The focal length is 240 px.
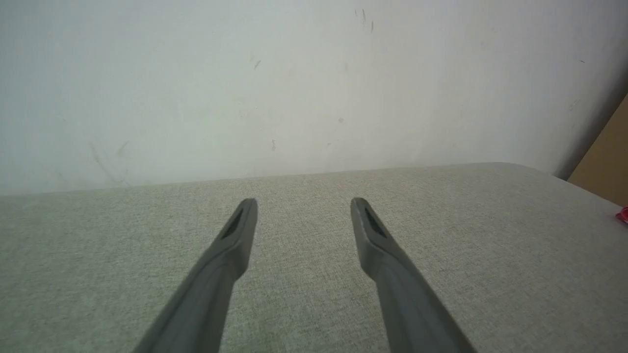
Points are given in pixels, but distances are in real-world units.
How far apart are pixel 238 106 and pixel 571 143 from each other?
1.077m

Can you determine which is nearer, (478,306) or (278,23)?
(478,306)

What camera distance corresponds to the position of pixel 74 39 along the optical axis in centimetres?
27.4

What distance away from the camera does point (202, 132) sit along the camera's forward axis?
1.248 feet

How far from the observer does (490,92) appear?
1.774ft

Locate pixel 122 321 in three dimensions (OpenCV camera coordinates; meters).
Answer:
(-0.106, 0.085, 0.130)

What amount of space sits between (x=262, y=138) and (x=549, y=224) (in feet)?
1.302

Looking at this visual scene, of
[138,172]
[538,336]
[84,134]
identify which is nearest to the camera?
[538,336]

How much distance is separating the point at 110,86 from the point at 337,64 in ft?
1.070

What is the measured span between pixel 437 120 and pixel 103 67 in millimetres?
592

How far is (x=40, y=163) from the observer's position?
32.6cm

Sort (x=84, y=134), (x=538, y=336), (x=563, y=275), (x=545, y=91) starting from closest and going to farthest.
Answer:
(x=538, y=336) < (x=563, y=275) < (x=84, y=134) < (x=545, y=91)

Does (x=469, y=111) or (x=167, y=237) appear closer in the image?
(x=167, y=237)

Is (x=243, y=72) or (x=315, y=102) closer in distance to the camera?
(x=243, y=72)

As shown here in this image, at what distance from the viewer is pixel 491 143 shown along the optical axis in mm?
633

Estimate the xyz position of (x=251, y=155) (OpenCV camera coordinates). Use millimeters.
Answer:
(-106, -27, 427)

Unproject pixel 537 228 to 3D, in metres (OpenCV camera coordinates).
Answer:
(0.235, 0.060, 0.241)

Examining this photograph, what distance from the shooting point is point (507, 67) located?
520 mm

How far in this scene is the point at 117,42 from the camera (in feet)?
0.955

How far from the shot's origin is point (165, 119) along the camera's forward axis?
0.354 meters

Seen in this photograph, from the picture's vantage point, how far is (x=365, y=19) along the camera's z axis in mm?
373

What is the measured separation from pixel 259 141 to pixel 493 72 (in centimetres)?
52.5

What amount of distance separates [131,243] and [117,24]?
0.889ft
